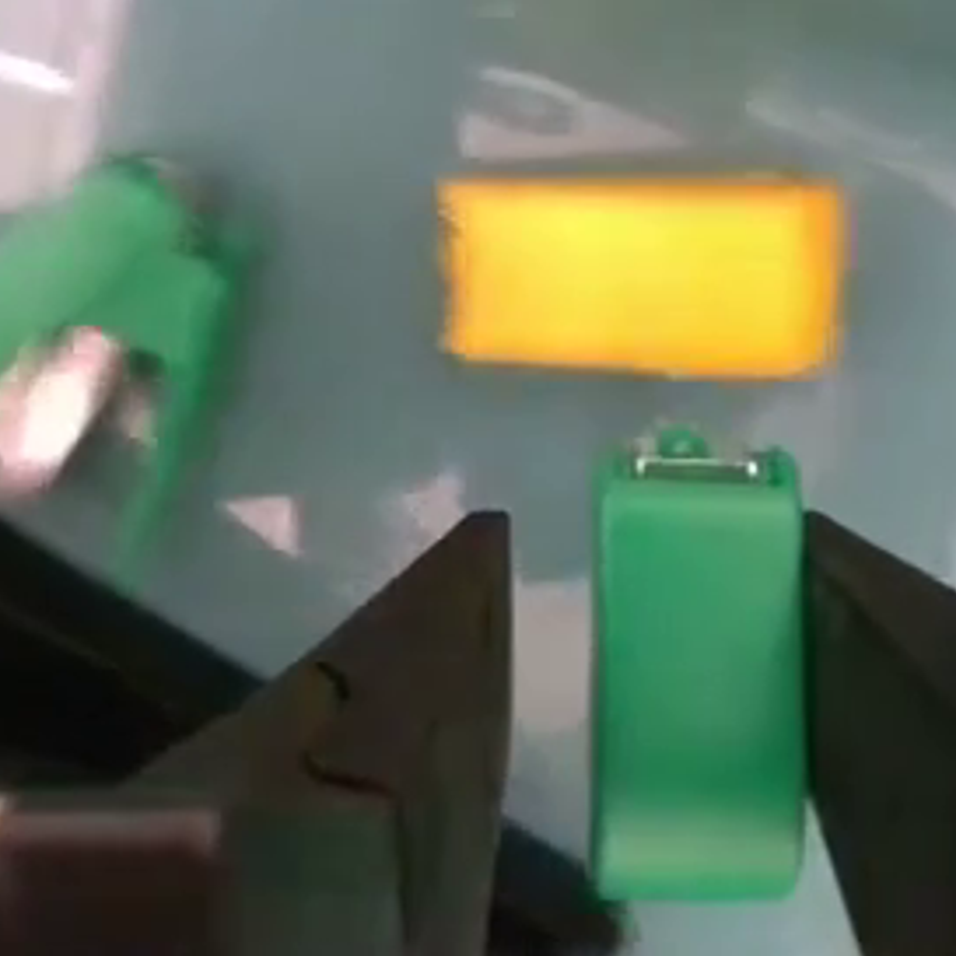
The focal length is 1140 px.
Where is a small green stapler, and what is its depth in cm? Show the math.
Position in the image: (695, 656)
Opposite edges: (698, 432), (698, 901)
Apparent size = 901 - 432 = 469 px
Actual size: about 3.9 cm
Depth = focal length * actual size / apparent size = 1140 * 3.9 / 469 = 9.5 cm
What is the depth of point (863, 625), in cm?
8.3
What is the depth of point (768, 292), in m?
0.111
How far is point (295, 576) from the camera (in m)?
0.129
